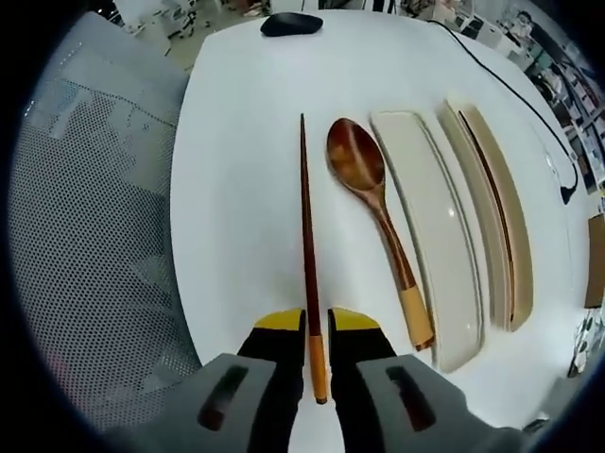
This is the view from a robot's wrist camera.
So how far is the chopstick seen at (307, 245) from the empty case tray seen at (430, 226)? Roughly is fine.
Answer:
About 95 millimetres
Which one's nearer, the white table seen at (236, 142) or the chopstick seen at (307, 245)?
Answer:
The chopstick
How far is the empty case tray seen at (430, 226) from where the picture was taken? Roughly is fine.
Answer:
About 136 millimetres
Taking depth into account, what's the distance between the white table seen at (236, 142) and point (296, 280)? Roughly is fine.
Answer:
About 127 millimetres
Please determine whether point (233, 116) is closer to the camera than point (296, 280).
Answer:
No
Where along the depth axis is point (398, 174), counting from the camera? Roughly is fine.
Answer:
About 146 millimetres
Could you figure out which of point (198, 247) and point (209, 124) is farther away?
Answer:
Point (209, 124)
